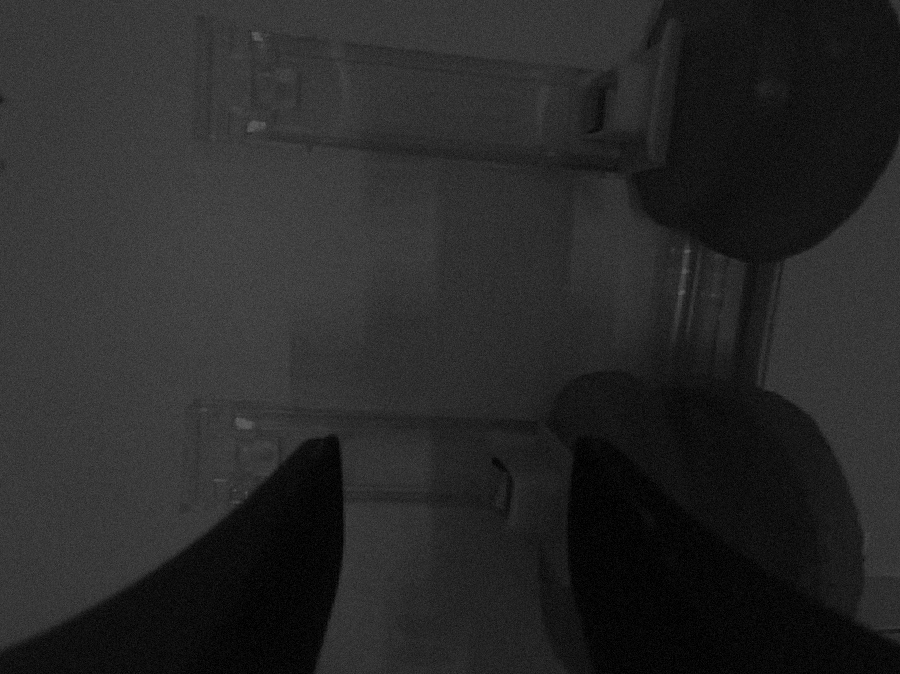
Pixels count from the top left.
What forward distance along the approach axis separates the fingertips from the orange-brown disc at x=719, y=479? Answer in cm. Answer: 7.2 cm
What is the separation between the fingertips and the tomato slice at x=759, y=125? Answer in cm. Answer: 12.8 cm
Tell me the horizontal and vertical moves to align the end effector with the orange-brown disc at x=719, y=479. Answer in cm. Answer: right 8.0 cm / down 5.5 cm
